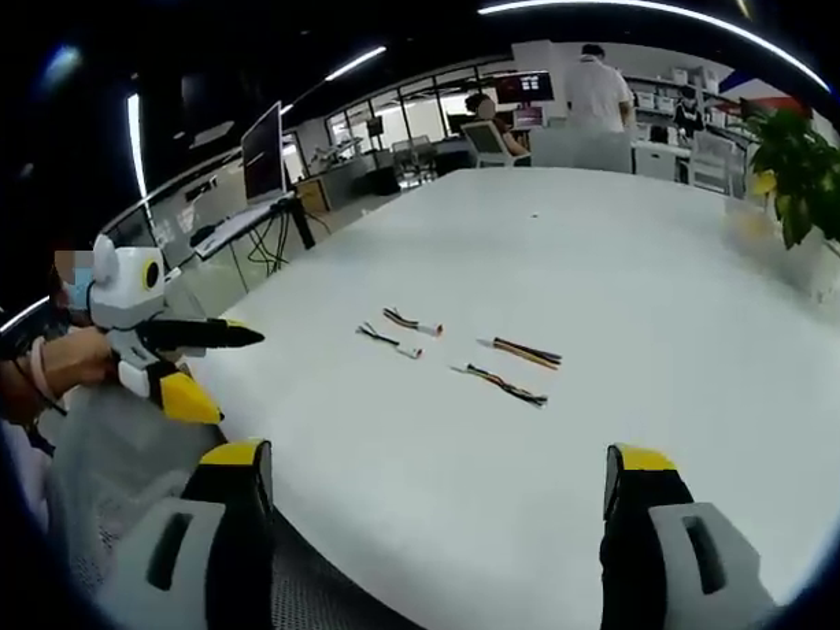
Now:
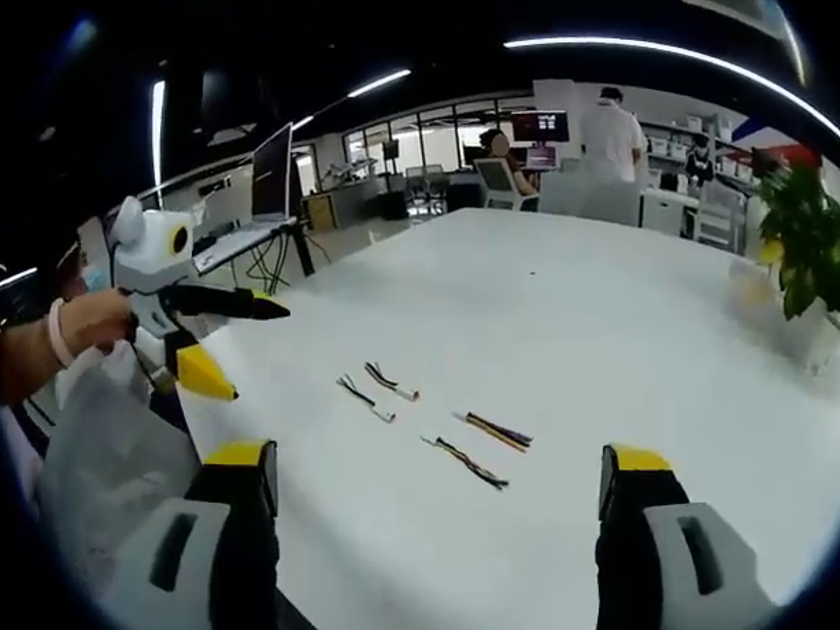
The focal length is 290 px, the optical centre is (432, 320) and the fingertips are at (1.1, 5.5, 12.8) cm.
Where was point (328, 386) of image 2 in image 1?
[348, 336]
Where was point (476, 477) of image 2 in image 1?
[511, 397]
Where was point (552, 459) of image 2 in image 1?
[585, 376]
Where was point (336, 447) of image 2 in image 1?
[363, 389]
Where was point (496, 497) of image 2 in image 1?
[534, 414]
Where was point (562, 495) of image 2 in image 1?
[600, 407]
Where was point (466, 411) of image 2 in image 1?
[492, 337]
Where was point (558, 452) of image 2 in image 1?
[589, 370]
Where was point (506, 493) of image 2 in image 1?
[544, 409]
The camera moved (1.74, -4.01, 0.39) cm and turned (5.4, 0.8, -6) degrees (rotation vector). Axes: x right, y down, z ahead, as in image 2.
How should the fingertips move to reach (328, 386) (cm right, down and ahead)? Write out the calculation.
In image 1: (348, 336)
Lens distortion: too large to triangulate
Depth by eye: about 32.7 cm
Right of the camera: about -12.6 cm
Down from the camera: about 8.0 cm
Offset = (right, down, depth) - fingertips = (-12.6, 8.0, 32.7) - (1.1, 5.5, 12.8) = (-13.7, 2.5, 19.9) cm
Would the fingertips close on that exact spot? no
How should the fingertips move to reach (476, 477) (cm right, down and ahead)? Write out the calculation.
In image 1: (511, 397)
Lens distortion: too large to triangulate
Depth by eye: about 21.2 cm
Right of the camera: about 3.6 cm
Down from the camera: about 12.9 cm
Offset = (right, down, depth) - fingertips = (3.6, 12.9, 21.2) - (1.1, 5.5, 12.8) = (2.5, 7.4, 8.4) cm
Would the fingertips close on that exact spot? no
